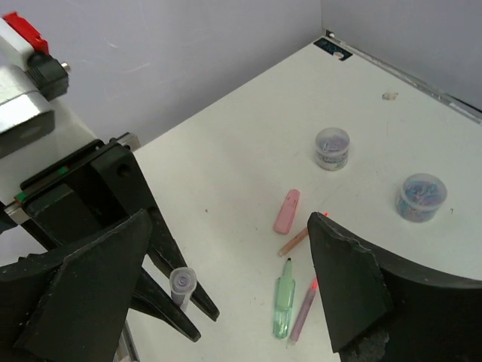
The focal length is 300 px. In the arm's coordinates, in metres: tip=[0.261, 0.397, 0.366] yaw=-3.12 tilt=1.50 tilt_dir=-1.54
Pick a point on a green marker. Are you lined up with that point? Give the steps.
Green marker: pixel (283, 298)
Where the gripper would land, going straight down: (291, 330)
Error right in the image: about -0.007 m
Error up in the image: about 0.041 m
Image right, in the arm's axes = (cos(yaw), sin(yaw)) = (cos(-3.12), sin(-3.12)) = (-1.000, -0.022)
Image up, in the arm's axes = (-sin(yaw), cos(yaw)) = (0.022, -1.000)
Move = error right * image right + error up * image up = -0.007 * (-1.000, -0.022) + 0.041 * (0.022, -1.000) = (0.008, -0.041) m
New position = tip + move = (0.261, 0.397) + (0.008, -0.041) = (0.269, 0.356) m
Length of the move = sqrt(0.008^2 + (-0.041)^2) = 0.042 m
Lined up (within 0.02 m)? 0.042 >= 0.02, so no
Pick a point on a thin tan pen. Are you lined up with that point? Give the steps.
Thin tan pen: pixel (294, 241)
Where the gripper would land, going straight down: (291, 330)
Error right in the image: about 0.017 m
Error up in the image: about 0.131 m
Image right, in the arm's axes = (cos(yaw), sin(yaw)) = (cos(-3.12), sin(-3.12)) = (-1.000, -0.022)
Image up, in the arm's axes = (-sin(yaw), cos(yaw)) = (0.022, -1.000)
Move = error right * image right + error up * image up = 0.017 * (-1.000, -0.022) + 0.131 * (0.022, -1.000) = (-0.014, -0.131) m
New position = tip + move = (0.261, 0.397) + (-0.014, -0.131) = (0.247, 0.266) m
Length of the move = sqrt((-0.014)^2 + (-0.131)^2) = 0.132 m
Lined up (within 0.02 m)? 0.132 >= 0.02, so no
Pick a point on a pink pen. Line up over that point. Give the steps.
Pink pen: pixel (303, 311)
Where the gripper would land, going straight down: (291, 330)
Error right in the image: about 0.021 m
Error up in the image: about 0.025 m
Image right, in the arm's axes = (cos(yaw), sin(yaw)) = (cos(-3.12), sin(-3.12)) = (-1.000, -0.022)
Image up, in the arm's axes = (-sin(yaw), cos(yaw)) = (0.022, -1.000)
Move = error right * image right + error up * image up = 0.021 * (-1.000, -0.022) + 0.025 * (0.022, -1.000) = (-0.020, -0.025) m
New position = tip + move = (0.261, 0.397) + (-0.020, -0.025) = (0.241, 0.372) m
Length of the move = sqrt((-0.020)^2 + (-0.025)^2) = 0.032 m
Lined up before the move (within 0.02 m)? 0.032 >= 0.02, so no
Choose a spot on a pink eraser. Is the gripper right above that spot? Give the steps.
Pink eraser: pixel (286, 210)
Where the gripper would land, going straight down: (291, 330)
Error right in the image: about 0.010 m
Error up in the image: about 0.186 m
Image right, in the arm's axes = (cos(yaw), sin(yaw)) = (cos(-3.12), sin(-3.12)) = (-1.000, -0.022)
Image up, in the arm's axes = (-sin(yaw), cos(yaw)) = (0.022, -1.000)
Move = error right * image right + error up * image up = 0.010 * (-1.000, -0.022) + 0.186 * (0.022, -1.000) = (-0.006, -0.186) m
New position = tip + move = (0.261, 0.397) + (-0.006, -0.186) = (0.255, 0.211) m
Length of the move = sqrt((-0.006)^2 + (-0.186)^2) = 0.186 m
Lined up (within 0.02 m)? 0.186 >= 0.02, so no
